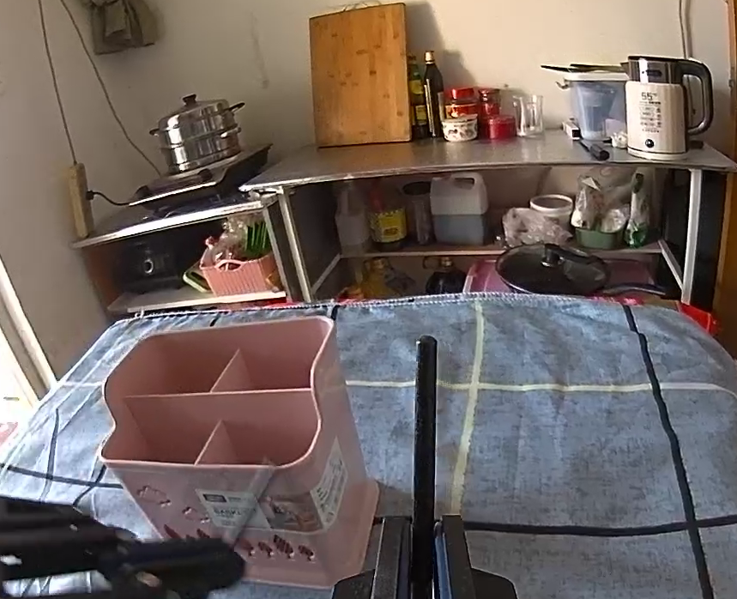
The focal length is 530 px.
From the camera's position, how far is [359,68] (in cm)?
150.8

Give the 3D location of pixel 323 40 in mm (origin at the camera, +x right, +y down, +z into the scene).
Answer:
(-151, -817, 1514)

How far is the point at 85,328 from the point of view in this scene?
1564 millimetres

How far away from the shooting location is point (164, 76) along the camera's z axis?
1703 mm

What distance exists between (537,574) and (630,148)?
1097mm

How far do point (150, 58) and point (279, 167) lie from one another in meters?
0.785

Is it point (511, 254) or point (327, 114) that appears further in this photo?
point (327, 114)

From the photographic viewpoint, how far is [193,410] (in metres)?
0.308

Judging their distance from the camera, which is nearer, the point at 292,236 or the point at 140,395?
the point at 140,395

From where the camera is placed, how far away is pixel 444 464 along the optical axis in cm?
37.1

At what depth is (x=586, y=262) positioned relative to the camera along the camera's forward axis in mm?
1235

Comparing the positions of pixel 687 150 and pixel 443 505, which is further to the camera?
pixel 687 150

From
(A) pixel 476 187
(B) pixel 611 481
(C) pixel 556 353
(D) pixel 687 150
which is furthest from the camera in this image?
(A) pixel 476 187

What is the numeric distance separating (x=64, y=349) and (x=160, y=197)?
573 mm

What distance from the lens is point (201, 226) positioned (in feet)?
5.116

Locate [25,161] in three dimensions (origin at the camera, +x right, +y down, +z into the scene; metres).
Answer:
(-1.022, -0.461, 1.307)

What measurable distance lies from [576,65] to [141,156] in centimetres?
146.5

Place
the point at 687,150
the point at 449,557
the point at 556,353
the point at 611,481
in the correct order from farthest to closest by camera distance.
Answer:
the point at 687,150
the point at 556,353
the point at 611,481
the point at 449,557

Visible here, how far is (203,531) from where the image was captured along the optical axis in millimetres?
301

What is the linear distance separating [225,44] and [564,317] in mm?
1580

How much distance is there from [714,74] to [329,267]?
4.392 ft

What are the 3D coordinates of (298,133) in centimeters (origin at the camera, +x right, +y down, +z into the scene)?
(-23.9, -56.3, 171.0)

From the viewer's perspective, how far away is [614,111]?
121.4 centimetres
